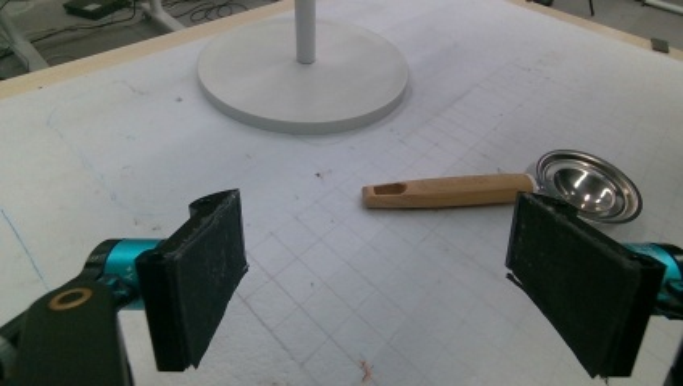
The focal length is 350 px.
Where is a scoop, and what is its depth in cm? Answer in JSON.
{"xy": [577, 177], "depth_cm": 26.6}
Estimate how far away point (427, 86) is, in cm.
35.8
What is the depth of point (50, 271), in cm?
19.5
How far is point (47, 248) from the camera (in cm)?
20.4
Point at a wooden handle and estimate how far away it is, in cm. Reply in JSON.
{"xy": [467, 190], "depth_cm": 23.9}
